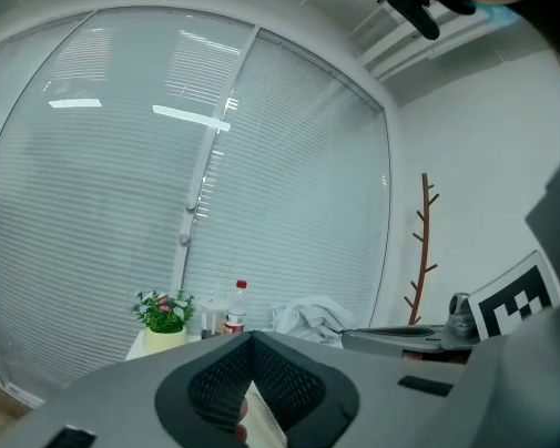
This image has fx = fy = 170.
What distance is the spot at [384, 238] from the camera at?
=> 986 millimeters
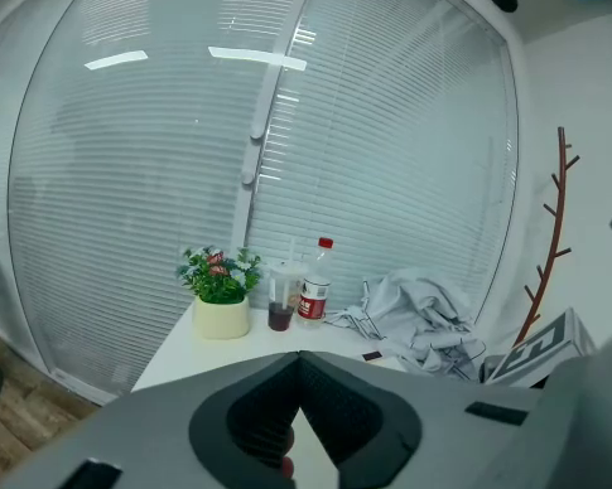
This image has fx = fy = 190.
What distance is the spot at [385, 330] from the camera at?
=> 423 millimeters
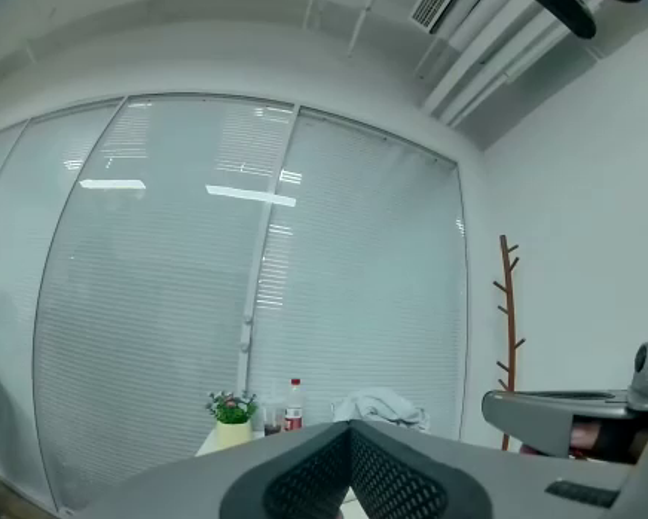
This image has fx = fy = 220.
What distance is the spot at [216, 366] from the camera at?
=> 763 millimeters
